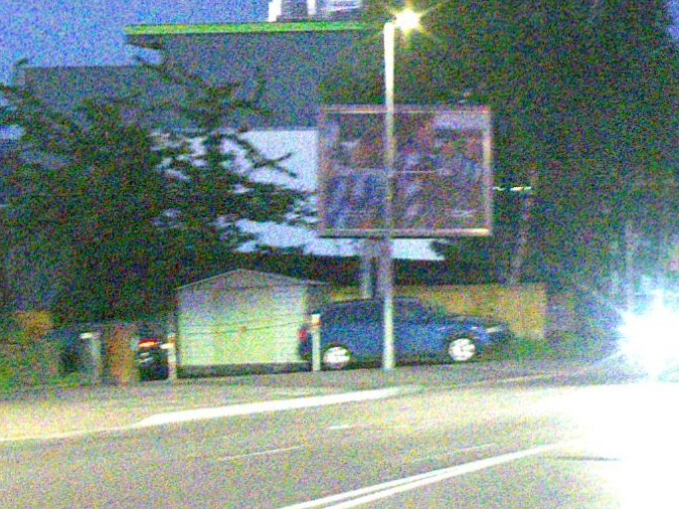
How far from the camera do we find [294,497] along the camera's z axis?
22868 millimetres

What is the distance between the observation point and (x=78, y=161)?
248 ft

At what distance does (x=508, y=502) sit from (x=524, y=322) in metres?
48.9

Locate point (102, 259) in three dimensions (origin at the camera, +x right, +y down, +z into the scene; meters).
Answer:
(-4.98, 0.09, 72.34)

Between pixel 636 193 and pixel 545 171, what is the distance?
6.86ft

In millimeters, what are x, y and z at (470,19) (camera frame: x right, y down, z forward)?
(2769, -4931, 73092)

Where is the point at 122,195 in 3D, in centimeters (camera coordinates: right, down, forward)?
(-469, -126, 7440)

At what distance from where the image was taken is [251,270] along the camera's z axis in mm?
74077

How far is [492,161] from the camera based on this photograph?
2908 inches

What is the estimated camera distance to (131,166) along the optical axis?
72251 mm

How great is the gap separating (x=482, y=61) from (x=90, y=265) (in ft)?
32.9

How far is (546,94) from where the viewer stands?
73.1 meters

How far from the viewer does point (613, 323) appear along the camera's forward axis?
7599 cm

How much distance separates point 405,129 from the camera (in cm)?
7409

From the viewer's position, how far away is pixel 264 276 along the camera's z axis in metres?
74.0
